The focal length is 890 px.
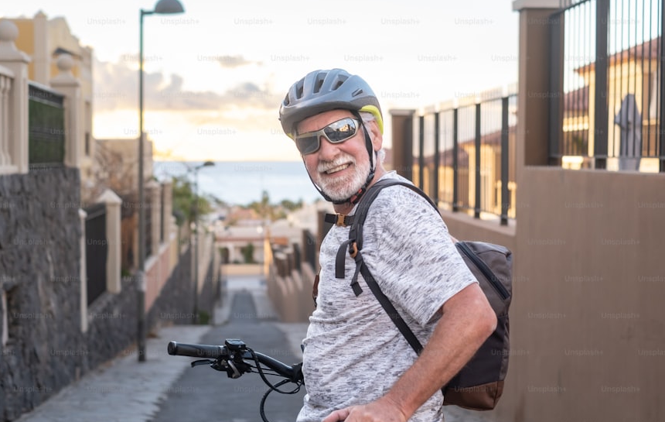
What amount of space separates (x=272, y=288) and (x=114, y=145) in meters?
23.2

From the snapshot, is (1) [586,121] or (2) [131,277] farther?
(2) [131,277]

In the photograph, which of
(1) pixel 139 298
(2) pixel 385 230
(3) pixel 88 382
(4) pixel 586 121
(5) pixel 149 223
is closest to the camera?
(2) pixel 385 230

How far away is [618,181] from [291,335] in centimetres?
1869

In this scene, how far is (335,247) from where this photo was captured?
2.40 m

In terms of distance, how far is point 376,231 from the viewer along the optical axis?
2.27 metres

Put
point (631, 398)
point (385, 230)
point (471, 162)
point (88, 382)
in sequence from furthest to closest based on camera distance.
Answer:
1. point (88, 382)
2. point (471, 162)
3. point (631, 398)
4. point (385, 230)

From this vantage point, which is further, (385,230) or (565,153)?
(565,153)

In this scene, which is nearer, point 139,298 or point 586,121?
point 586,121

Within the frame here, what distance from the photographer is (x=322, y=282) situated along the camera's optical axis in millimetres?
2392

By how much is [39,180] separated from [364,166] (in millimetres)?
9548

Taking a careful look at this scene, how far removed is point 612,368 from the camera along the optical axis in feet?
18.9

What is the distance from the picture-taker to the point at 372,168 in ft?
8.31

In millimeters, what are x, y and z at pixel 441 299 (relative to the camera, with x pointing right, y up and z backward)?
(264, -214, -2157)

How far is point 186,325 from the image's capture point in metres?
35.5

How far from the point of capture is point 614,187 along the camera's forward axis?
19.2 feet

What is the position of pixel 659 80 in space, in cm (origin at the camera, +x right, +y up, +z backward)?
(214, 85, -577)

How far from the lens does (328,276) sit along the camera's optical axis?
2.37m

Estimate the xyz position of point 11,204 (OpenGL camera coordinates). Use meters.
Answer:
(-3.50, 0.08, -9.76)

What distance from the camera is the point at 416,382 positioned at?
2148 mm

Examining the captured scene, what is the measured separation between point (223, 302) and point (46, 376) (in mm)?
55052

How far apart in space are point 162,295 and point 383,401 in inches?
1130

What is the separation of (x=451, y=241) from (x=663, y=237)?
10.8 feet
